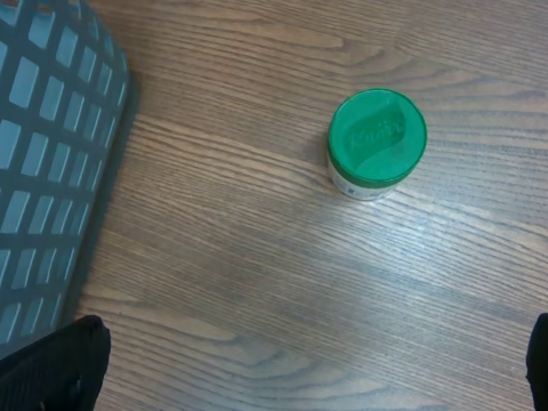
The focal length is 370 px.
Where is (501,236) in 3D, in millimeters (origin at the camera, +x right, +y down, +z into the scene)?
(193, 27, 297)

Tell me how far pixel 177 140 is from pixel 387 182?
0.204 metres

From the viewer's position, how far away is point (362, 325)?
306 mm

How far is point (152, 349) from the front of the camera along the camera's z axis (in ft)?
1.092

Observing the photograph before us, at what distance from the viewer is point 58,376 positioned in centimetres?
8.1

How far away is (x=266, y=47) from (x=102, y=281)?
0.864ft

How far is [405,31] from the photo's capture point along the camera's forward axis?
333mm

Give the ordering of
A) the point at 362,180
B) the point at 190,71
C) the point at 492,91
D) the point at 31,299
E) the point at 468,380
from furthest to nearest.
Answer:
the point at 190,71
the point at 492,91
the point at 468,380
the point at 31,299
the point at 362,180

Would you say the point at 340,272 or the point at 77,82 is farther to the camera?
the point at 340,272

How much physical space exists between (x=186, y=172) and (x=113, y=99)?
0.084m

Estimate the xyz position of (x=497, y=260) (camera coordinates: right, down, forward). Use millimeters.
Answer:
(188, 47, 295)

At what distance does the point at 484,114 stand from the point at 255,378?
304mm

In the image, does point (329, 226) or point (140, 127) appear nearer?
point (329, 226)

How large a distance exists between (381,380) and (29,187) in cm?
29.1

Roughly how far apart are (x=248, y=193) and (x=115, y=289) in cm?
14.7

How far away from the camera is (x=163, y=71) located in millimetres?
365

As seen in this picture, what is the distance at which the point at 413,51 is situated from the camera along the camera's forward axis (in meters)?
0.329

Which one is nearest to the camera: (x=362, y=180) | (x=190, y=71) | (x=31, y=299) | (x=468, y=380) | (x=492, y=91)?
(x=362, y=180)

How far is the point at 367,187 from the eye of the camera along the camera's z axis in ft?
0.843

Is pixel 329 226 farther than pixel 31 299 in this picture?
Yes

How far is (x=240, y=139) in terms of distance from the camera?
0.344 m

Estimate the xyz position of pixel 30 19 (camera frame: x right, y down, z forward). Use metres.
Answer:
(-0.131, -0.100, 0.211)

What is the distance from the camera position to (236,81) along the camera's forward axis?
13.86 inches
